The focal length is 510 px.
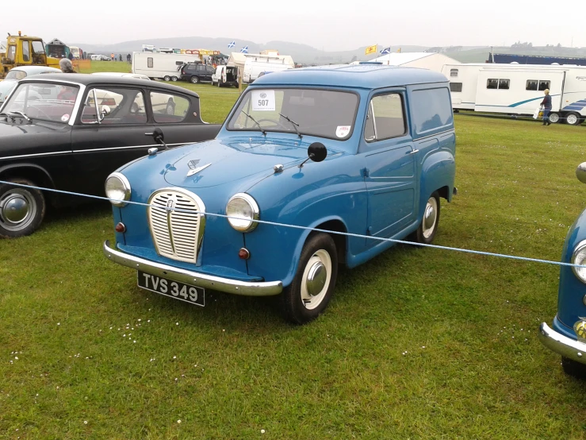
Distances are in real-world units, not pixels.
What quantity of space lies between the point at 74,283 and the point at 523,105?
81.0 ft

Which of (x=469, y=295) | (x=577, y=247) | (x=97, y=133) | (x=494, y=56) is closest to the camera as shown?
(x=577, y=247)

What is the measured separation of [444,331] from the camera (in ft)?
13.0

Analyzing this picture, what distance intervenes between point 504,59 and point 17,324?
48.9m

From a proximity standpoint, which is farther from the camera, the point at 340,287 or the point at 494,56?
the point at 494,56

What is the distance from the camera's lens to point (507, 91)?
25.0 m

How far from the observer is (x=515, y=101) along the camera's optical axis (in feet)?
81.6

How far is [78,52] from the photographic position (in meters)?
75.4

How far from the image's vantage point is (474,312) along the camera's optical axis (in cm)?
429

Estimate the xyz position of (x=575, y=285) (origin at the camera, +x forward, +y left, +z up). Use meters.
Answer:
(2.87, -1.58, -0.37)

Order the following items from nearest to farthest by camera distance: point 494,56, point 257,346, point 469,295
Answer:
1. point 257,346
2. point 469,295
3. point 494,56

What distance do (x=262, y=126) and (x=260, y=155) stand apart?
30.4 inches

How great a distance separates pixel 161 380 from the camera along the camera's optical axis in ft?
10.9

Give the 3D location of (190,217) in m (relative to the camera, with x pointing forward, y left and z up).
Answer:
(3.63, 0.72, 0.02)

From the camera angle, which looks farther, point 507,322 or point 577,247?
point 507,322

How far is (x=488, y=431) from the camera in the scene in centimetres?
289

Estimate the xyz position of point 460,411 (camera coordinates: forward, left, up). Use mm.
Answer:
(3055, -995, -1139)

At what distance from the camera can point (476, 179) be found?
32.3 feet

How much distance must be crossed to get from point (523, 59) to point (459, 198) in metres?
41.2

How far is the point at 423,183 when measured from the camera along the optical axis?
5.34 meters

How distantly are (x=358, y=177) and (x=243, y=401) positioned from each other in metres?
2.03

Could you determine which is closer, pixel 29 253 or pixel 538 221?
pixel 29 253

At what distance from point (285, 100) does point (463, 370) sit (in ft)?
9.26
